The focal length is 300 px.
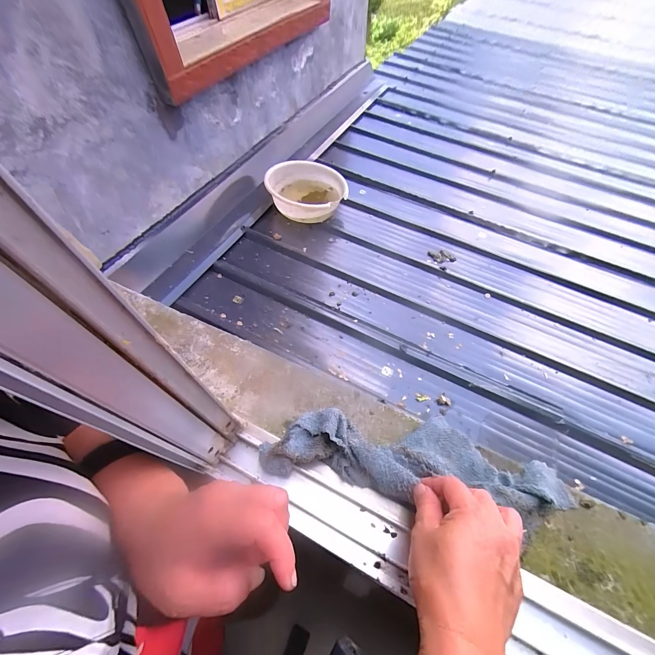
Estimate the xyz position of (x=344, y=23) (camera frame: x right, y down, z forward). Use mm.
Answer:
(94, -1664, 1660)

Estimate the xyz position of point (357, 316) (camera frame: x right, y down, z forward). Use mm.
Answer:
(109, -40, 1090)

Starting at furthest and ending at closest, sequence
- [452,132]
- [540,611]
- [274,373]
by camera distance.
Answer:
[452,132]
[274,373]
[540,611]

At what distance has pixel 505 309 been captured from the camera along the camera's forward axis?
1.157m

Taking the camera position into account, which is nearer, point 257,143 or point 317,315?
point 317,315

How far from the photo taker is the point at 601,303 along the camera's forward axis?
4.030ft

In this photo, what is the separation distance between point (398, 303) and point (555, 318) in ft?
2.033

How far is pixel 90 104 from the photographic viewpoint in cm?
86.3

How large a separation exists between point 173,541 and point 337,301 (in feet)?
3.216

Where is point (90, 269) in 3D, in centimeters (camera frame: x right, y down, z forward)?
(-10.8, -2.7, 13.9)

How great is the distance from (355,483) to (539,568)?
184mm

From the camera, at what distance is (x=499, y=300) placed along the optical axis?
1.178 metres

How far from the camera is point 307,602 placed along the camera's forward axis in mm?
429

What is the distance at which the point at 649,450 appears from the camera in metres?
0.890

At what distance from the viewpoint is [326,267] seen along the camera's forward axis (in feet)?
4.053

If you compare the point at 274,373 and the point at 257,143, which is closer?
the point at 274,373

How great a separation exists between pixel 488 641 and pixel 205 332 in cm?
43.6

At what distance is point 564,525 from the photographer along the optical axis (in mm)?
304

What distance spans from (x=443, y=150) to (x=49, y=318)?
2.309m

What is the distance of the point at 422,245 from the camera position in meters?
1.322

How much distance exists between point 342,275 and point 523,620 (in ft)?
3.458

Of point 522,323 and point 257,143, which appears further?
point 257,143

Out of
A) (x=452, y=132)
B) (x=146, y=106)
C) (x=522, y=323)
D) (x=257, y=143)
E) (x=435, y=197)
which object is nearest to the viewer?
(x=146, y=106)
